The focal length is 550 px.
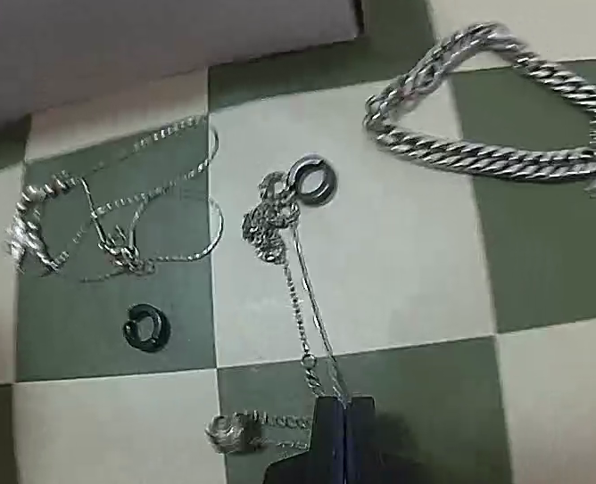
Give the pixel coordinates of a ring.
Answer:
(329, 184)

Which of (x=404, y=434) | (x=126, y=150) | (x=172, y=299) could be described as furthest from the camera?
(x=126, y=150)

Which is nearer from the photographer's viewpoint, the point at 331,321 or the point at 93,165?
the point at 331,321

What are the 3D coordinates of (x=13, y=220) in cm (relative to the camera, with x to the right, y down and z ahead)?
(-10.4, -0.9, 18.2)

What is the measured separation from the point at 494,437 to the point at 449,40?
0.118 meters

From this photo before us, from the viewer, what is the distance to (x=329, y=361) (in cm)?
14.2

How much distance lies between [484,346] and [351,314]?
36 millimetres

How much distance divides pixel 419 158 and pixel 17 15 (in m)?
0.130

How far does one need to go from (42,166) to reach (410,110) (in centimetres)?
13.0

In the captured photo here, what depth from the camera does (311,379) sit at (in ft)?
0.463

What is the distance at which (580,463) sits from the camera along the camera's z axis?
0.388 feet

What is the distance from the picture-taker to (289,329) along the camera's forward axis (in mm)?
147

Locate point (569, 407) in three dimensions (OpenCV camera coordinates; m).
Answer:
(0.069, 0.042, 0.123)

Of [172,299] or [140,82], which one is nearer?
[172,299]

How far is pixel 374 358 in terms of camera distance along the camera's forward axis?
0.456 feet

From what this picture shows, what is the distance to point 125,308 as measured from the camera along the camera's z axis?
16.0cm

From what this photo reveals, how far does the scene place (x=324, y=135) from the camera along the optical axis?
0.529 feet

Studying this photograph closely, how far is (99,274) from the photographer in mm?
166
